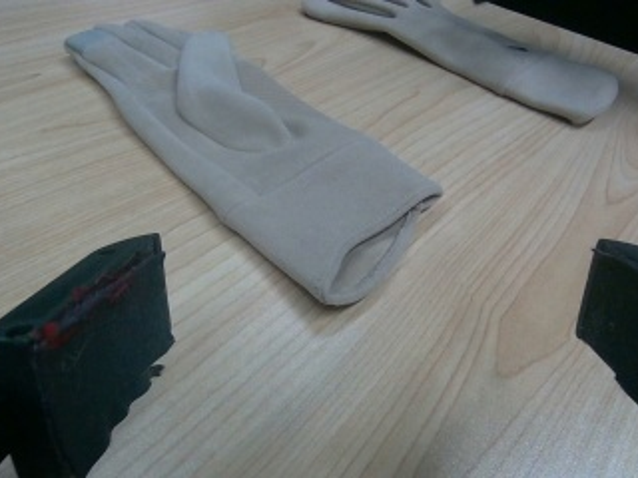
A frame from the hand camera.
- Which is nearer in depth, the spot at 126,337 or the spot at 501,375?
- The spot at 126,337.
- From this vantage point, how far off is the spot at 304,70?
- 28.5 cm.
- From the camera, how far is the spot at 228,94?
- 22.7 cm.
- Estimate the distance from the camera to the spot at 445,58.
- 30.4 cm.
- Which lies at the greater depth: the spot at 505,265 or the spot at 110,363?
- The spot at 505,265.
